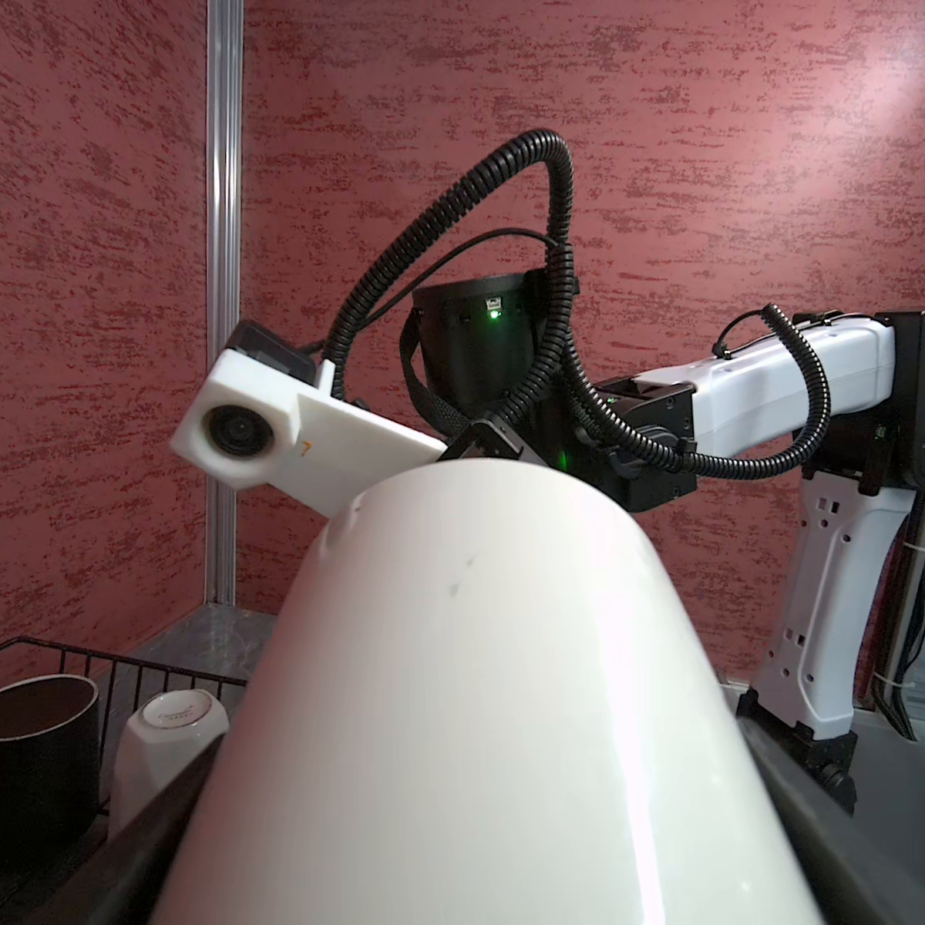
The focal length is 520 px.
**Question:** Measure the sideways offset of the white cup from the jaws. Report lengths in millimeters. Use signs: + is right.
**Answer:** -216

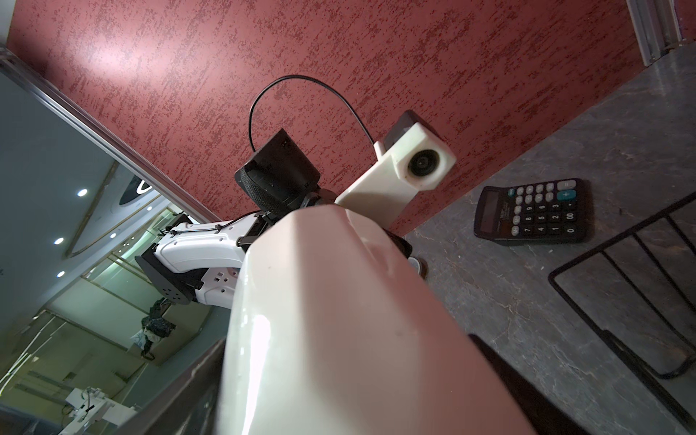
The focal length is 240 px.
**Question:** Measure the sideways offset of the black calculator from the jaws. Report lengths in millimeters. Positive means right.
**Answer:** +322

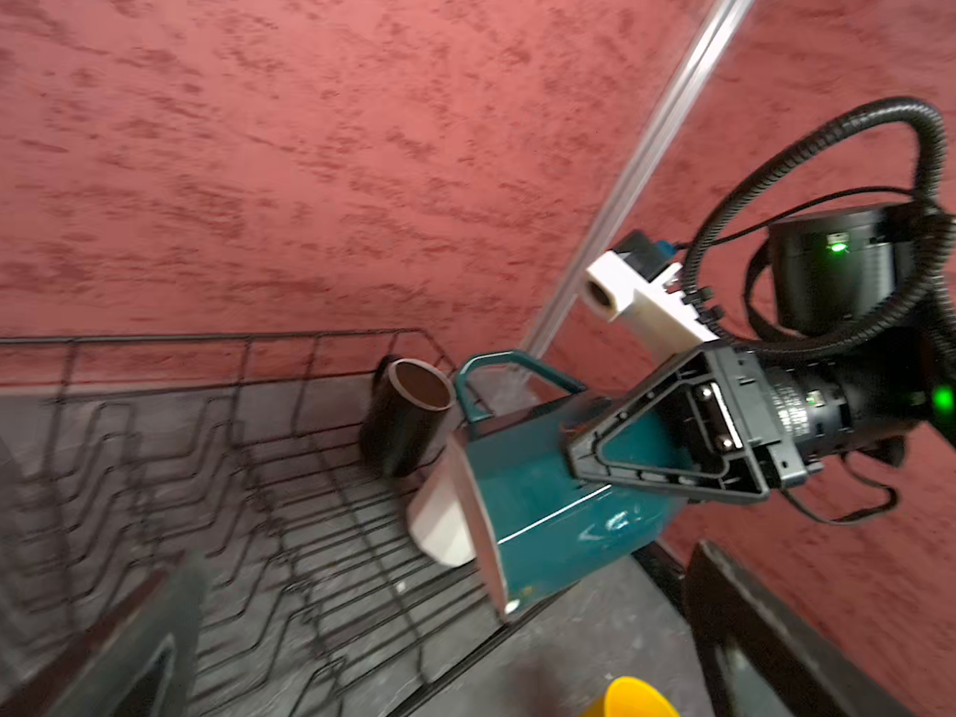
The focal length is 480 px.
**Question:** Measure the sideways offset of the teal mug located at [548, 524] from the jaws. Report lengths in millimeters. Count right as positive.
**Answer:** +47

